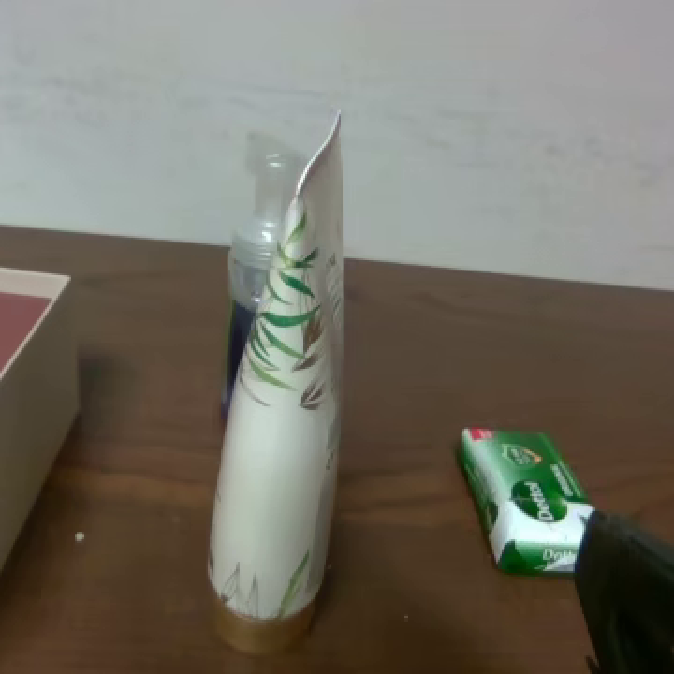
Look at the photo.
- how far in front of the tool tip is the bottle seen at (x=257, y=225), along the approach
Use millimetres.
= 249
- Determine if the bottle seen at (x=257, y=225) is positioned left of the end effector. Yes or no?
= yes
